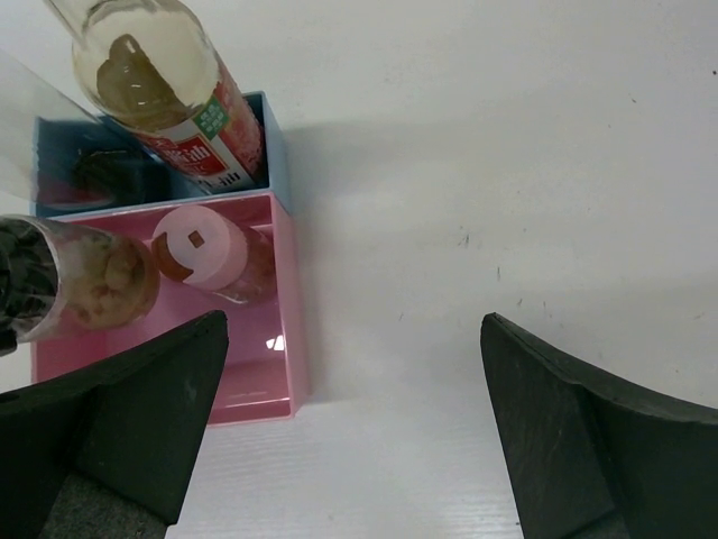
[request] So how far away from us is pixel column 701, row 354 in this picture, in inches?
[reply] 13.6 in
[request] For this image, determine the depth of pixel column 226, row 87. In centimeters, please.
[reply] 23.3 cm
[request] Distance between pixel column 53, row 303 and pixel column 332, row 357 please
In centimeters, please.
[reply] 19.5 cm
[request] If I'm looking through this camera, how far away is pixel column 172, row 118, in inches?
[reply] 8.4 in
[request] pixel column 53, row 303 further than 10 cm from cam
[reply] yes
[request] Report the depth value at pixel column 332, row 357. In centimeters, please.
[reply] 35.2 cm
